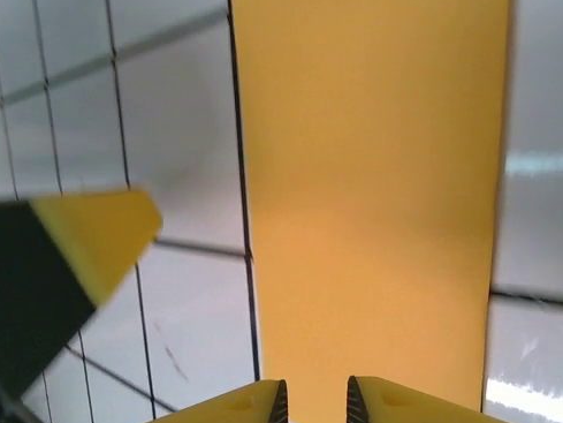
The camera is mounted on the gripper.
1. If you measured straight from the paper near (372,182) to pixel (280,111) with a ruler, what would you get?
approx 4.8 cm
2. What distance is pixel (139,416) from the camera at?
Estimated at 29.5 cm.
3. Has the paper near (372,182) got more than 10 cm of space between it and the camera? (Y/N)
Y
4. I'd like to know which is nearer the camera: pixel (21,315) or pixel (196,342).
Pixel (21,315) is closer.
